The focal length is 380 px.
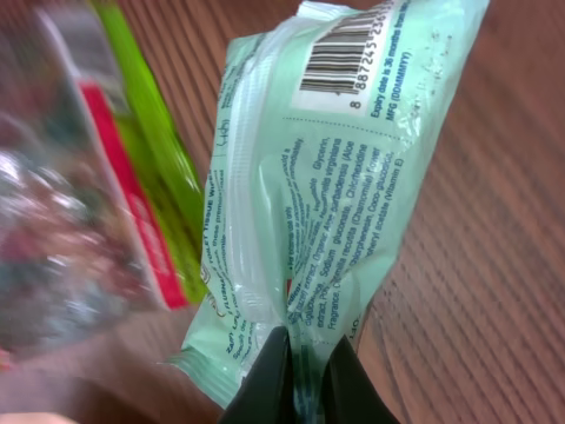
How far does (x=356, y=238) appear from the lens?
0.295 ft

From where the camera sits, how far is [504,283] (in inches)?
6.75

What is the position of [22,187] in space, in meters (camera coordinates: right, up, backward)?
(-0.117, 0.011, -0.180)

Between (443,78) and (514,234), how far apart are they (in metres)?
0.118

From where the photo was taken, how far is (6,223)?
0.179m

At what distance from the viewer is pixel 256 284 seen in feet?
0.327

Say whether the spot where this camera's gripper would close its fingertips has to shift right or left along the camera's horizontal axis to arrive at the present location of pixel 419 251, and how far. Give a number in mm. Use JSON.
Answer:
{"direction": "right", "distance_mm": 58}

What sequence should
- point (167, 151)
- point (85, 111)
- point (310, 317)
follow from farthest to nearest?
point (167, 151) > point (85, 111) > point (310, 317)

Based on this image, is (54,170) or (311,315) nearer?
(311,315)

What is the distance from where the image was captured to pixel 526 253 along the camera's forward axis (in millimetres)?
172

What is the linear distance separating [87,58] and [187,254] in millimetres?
90

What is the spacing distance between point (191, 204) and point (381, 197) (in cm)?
10.4

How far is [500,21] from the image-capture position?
181mm

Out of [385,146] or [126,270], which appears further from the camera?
[126,270]

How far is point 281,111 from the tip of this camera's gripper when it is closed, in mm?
60

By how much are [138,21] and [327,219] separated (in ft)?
0.503

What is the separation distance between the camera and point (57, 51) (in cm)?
15.5

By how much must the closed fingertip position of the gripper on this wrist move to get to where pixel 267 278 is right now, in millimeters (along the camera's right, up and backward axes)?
(-10, 18, -2)

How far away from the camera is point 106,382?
17.2 centimetres

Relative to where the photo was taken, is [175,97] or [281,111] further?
[175,97]

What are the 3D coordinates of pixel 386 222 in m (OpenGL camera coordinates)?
(0.025, -0.002, -0.090)

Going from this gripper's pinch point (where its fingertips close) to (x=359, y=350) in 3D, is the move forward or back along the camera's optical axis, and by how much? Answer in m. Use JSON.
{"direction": "forward", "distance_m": 0.076}

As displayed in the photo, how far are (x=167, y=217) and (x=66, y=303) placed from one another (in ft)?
0.211

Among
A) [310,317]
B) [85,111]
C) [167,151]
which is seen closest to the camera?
[310,317]

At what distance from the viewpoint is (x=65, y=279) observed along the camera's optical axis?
0.578ft

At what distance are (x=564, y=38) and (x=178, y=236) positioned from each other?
0.209 m

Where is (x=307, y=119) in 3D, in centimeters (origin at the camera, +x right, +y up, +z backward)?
(0.6, 2.3, -9.4)
